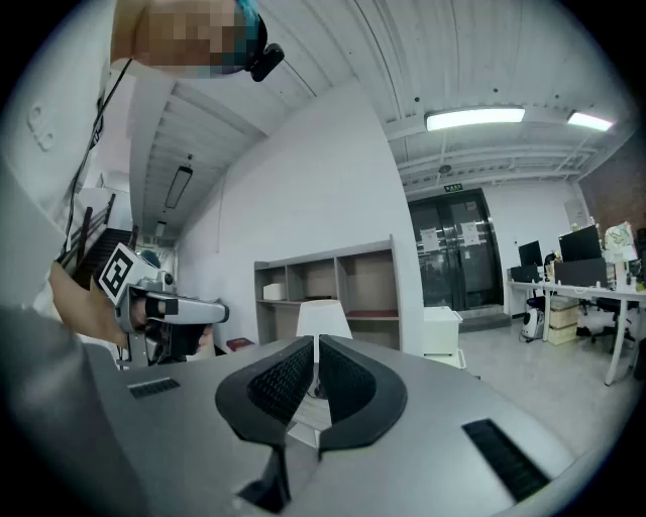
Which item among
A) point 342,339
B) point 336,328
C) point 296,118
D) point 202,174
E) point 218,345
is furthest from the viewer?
point 202,174

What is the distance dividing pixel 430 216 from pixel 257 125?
3432 millimetres

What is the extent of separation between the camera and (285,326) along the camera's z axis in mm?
1003

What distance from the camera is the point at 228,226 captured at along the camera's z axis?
1.595 metres

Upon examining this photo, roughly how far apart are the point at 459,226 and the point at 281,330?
3.637 metres

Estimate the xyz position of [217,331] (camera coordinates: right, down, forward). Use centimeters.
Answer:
(-132.8, 92.7, 161.2)

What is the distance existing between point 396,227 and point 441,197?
3.205 meters

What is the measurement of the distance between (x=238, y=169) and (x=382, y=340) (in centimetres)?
231.1

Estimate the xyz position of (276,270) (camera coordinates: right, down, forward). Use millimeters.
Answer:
(-326, 79, 1060)

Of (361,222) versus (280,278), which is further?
(280,278)

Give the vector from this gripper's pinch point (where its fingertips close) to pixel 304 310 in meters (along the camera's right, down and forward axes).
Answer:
(-0.052, 0.120, 0.389)

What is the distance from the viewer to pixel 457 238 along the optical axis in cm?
248.3

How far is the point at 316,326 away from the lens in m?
0.459

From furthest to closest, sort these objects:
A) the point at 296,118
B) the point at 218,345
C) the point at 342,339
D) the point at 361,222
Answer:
the point at 218,345 → the point at 296,118 → the point at 361,222 → the point at 342,339

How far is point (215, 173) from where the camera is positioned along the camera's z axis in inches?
75.87

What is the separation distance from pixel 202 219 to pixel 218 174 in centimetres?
84.4

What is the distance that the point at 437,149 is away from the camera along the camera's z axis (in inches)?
63.08

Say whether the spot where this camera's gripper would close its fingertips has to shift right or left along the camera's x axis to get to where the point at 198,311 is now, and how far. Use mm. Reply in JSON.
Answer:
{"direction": "left", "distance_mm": 145}

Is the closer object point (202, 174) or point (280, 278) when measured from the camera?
point (280, 278)

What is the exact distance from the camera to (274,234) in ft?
3.749

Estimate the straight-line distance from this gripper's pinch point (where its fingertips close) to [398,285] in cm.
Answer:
53.5

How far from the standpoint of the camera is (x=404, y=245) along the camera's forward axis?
0.662 metres

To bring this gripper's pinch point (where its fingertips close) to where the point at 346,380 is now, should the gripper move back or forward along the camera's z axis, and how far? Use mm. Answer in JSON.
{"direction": "back", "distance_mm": 34}

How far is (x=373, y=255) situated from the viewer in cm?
73.4

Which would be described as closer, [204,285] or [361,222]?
[361,222]

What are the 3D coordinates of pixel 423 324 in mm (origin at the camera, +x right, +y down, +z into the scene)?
(456, 295, 578)

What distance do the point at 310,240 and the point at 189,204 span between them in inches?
128.31
